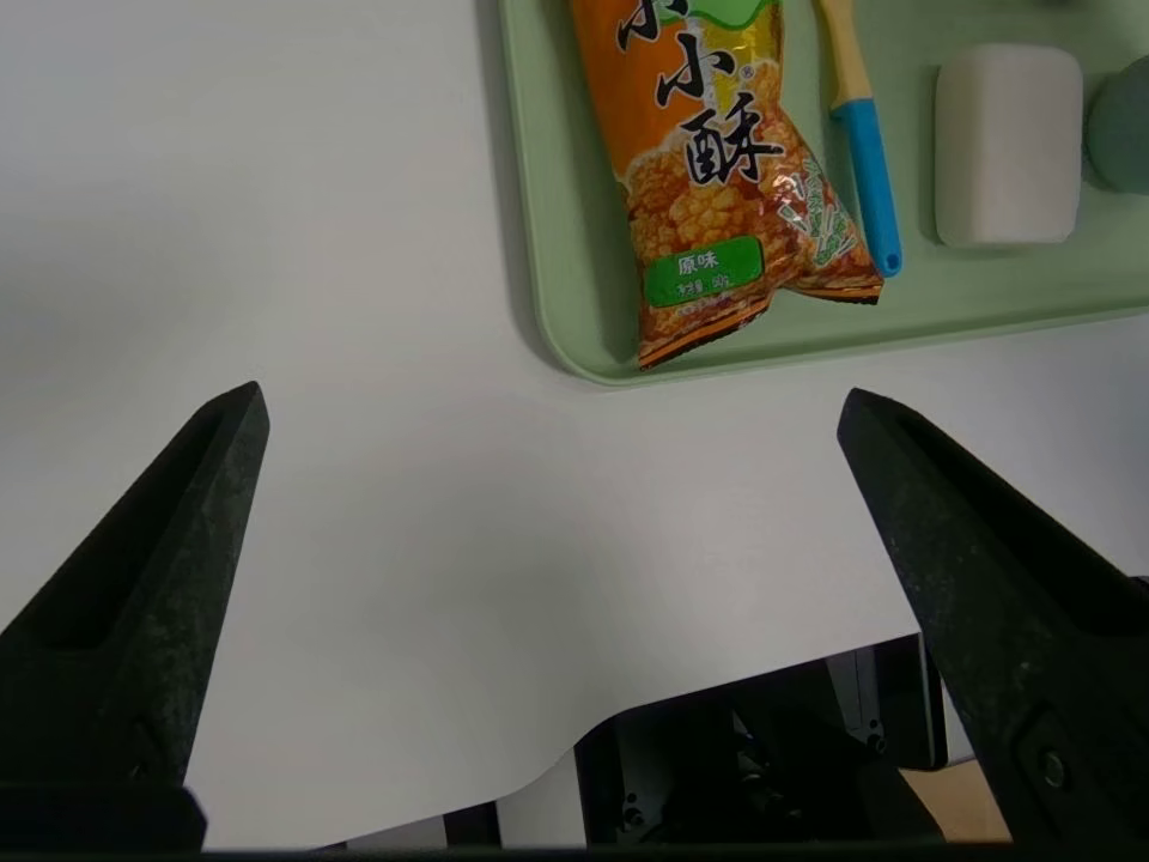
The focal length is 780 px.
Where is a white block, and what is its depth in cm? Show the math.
Pixel: (1009, 85)
Edge pixels: (935, 145), (1080, 145)
Size in the image = 1080 − 935 = 145 px
Actual size ≈ 6.4 cm
Depth = focal length × actual size / size in the image = 780 × 6.4 / 145 = 34.4 cm
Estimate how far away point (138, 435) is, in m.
0.275
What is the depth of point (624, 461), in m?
0.325
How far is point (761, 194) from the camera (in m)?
0.273
